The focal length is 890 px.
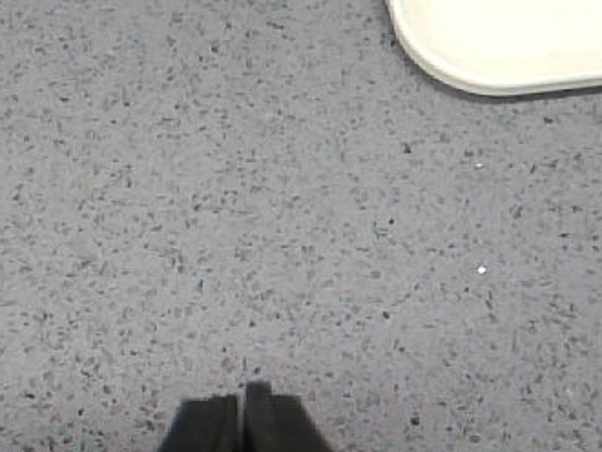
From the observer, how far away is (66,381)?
0.820ft

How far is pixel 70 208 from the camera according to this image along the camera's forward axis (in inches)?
10.81

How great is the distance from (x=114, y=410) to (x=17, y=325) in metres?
0.039

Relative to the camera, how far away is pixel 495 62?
0.315 meters

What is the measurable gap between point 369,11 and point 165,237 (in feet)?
0.372

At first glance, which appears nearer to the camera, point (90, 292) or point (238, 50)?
point (90, 292)

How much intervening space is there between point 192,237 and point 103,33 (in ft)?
0.275

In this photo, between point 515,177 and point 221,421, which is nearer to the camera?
point 221,421

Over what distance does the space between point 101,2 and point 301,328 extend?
0.137m

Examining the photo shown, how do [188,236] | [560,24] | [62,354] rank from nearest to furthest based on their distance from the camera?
[62,354], [188,236], [560,24]

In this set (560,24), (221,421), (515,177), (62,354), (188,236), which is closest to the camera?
(221,421)

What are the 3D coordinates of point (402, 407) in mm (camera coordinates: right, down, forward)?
(29, 52, 258)

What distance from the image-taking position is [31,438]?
0.242m

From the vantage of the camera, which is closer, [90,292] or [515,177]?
[90,292]

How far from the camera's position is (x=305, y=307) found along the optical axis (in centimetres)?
26.9

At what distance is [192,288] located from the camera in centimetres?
26.7

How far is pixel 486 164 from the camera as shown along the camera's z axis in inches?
11.71

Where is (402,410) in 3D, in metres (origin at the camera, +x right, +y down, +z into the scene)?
(0.029, 0.053, 0.257)

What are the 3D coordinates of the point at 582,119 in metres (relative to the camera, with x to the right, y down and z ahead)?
(0.094, -0.036, 0.309)

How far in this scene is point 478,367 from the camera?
266mm

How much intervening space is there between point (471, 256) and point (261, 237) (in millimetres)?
65

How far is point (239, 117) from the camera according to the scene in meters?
0.296

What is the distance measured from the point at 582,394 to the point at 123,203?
149 mm
